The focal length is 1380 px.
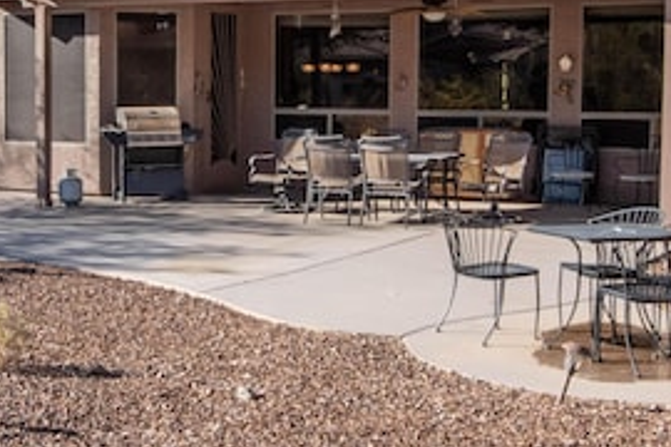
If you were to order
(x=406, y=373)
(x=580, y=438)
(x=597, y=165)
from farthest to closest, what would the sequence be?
(x=597, y=165)
(x=406, y=373)
(x=580, y=438)

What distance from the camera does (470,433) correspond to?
23.5 ft

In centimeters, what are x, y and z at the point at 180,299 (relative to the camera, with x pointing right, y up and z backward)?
(-122, -60, -1088)

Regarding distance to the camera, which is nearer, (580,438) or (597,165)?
(580,438)

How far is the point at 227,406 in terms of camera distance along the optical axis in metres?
7.60

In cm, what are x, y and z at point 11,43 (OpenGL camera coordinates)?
(-458, 255, -1918)

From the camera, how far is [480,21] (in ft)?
60.9

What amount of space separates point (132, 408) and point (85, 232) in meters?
7.52

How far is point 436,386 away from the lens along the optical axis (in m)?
8.15

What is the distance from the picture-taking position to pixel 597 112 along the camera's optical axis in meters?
18.0

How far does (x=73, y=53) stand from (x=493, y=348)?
10.9 meters

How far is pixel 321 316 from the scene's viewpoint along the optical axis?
10.1 meters

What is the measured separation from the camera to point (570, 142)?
1781cm

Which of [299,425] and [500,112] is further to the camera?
[500,112]

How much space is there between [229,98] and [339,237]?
5.65m

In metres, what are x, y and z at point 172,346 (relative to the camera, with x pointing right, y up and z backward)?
(-1.08, -0.82, -9.17)

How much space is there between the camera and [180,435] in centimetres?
695

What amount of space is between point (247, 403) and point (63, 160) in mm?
11835

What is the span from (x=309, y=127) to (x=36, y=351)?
1110cm

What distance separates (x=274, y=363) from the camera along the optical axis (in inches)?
341

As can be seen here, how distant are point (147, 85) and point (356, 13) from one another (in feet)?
9.96

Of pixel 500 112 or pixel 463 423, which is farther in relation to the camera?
pixel 500 112

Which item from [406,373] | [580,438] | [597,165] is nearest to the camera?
[580,438]
